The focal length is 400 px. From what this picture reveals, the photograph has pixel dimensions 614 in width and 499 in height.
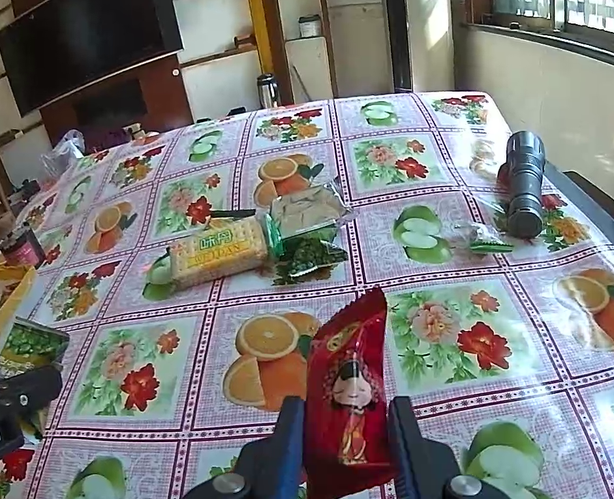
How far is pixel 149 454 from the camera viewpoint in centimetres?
21.6

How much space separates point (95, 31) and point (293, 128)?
7.262 ft

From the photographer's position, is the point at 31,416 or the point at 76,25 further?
the point at 76,25

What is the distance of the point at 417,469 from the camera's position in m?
0.08

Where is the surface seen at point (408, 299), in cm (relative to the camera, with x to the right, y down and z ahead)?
(7.5, 3.7, 29.2)

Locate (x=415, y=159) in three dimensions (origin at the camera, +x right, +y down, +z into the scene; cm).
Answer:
(12.0, -10.5, 43.8)

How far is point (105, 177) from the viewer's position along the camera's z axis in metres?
0.59

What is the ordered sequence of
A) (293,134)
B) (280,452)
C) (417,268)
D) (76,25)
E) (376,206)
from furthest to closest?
1. (76,25)
2. (293,134)
3. (376,206)
4. (417,268)
5. (280,452)

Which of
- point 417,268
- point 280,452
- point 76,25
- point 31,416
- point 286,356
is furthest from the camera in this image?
point 76,25

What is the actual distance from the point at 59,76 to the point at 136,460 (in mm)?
2678

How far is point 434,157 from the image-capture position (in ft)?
1.45

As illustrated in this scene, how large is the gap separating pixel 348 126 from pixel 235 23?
2.04 metres

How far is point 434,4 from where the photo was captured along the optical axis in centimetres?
166.4

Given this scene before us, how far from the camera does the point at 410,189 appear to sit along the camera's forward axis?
0.40 meters

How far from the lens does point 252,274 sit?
35.0 centimetres

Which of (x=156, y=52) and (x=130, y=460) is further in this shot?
(x=156, y=52)

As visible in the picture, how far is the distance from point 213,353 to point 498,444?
20.2cm

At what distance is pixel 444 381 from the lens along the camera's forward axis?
0.734 ft

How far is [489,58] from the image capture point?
64.86 inches

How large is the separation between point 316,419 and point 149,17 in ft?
8.15

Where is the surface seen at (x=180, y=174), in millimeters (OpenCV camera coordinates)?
(-168, -103, 513)

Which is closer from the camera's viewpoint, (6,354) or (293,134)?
(6,354)

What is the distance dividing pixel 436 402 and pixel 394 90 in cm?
207.7
